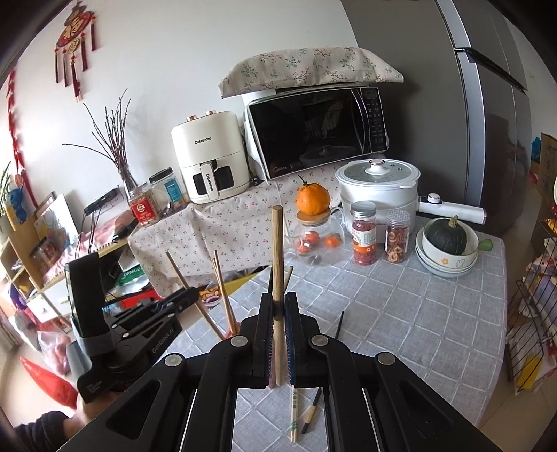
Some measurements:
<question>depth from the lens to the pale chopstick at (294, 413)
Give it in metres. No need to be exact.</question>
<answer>Around 0.26 metres.</answer>
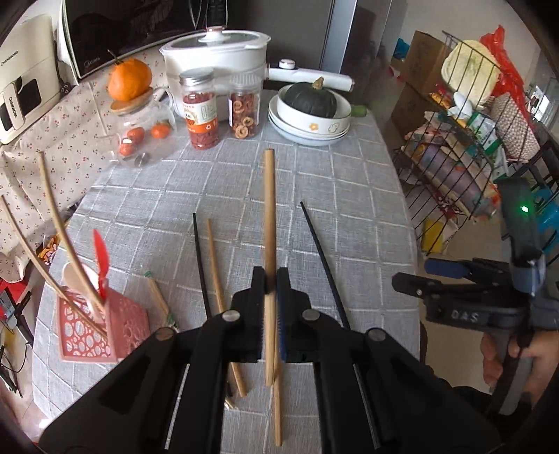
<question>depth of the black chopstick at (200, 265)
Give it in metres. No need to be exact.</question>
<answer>Around 0.26 metres.</answer>
